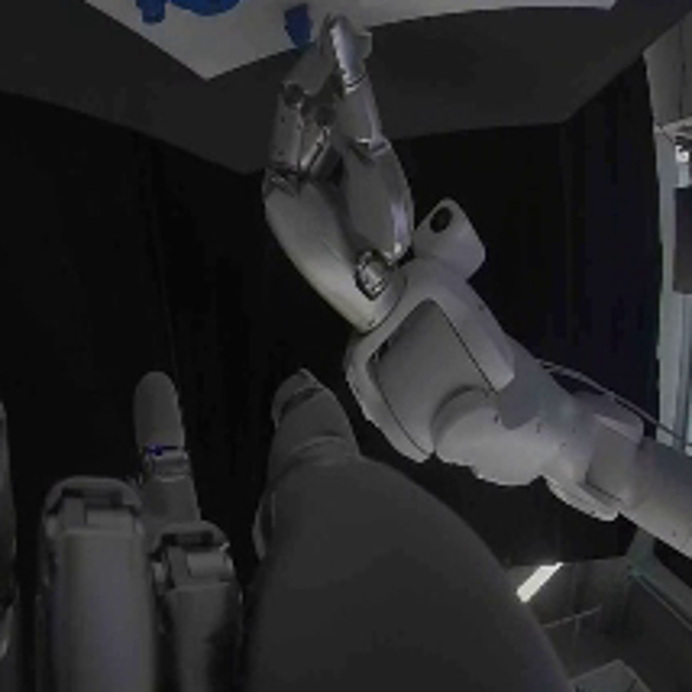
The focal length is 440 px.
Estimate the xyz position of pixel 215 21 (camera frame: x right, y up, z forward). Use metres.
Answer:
(-0.094, 0.217, 0.316)

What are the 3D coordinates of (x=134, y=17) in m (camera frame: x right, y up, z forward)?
(-0.143, 0.205, 0.273)

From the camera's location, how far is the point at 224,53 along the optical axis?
1.217ft

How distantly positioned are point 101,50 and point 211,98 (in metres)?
0.176

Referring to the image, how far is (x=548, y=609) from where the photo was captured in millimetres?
2397

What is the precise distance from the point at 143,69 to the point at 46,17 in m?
0.128

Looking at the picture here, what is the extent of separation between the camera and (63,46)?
0.271 m

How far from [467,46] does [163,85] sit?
315mm

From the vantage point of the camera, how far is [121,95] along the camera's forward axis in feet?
1.281

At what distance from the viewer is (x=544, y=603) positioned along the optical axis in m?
2.380

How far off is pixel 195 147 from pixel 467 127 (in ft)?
1.494

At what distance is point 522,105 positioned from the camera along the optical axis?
634 millimetres

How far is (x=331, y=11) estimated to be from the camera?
13.64 inches

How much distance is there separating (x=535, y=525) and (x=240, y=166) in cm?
123.3

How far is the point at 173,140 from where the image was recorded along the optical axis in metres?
0.564

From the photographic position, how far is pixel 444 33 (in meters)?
0.411

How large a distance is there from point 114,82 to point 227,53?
10.9 centimetres

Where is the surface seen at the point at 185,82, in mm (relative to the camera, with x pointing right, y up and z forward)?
(-153, 227, 412)
